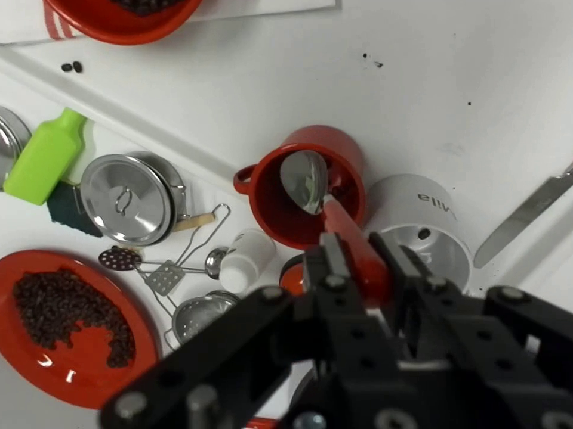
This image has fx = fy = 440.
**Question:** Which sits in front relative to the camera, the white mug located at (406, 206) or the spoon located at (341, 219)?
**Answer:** spoon

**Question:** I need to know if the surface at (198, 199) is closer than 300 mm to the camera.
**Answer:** no

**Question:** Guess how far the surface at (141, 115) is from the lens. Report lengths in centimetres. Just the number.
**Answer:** 41.0

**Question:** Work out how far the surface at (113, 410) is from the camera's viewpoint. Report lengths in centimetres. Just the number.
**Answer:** 8.0

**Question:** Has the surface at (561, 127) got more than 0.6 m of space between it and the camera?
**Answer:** no

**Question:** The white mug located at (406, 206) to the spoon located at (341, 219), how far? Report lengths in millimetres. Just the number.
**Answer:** 153

